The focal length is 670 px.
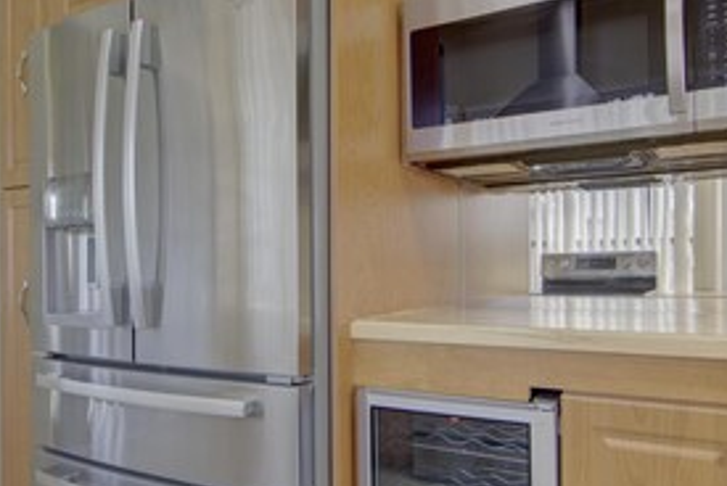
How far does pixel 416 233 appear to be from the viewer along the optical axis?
178 cm

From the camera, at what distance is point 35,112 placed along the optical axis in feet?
5.78

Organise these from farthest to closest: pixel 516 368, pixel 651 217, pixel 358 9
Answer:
pixel 651 217, pixel 358 9, pixel 516 368

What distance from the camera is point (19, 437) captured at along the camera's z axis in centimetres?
199

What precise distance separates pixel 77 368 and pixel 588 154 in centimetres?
139

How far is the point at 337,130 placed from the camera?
145 cm

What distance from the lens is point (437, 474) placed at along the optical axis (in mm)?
1416

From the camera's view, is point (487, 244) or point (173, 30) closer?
point (173, 30)

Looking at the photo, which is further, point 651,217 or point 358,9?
point 651,217

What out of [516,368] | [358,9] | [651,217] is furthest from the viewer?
[651,217]

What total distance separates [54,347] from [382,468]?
93 centimetres

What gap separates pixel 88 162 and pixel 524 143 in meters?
1.05

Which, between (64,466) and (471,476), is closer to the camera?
(471,476)

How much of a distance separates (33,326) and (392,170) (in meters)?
1.07

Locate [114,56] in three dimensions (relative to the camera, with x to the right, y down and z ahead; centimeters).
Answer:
(-58, -43, 153)

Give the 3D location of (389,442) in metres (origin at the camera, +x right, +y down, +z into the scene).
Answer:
(0.05, 0.44, 1.46)

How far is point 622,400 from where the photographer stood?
48.2 inches

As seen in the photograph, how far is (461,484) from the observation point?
1.39 m

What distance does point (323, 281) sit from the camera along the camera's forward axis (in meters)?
1.43

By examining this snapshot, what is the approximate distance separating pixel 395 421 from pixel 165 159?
30.5 inches

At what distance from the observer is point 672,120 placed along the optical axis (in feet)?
4.67

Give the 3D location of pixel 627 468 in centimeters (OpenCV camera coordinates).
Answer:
(46, 40, 121)

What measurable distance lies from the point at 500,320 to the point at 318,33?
0.73 m
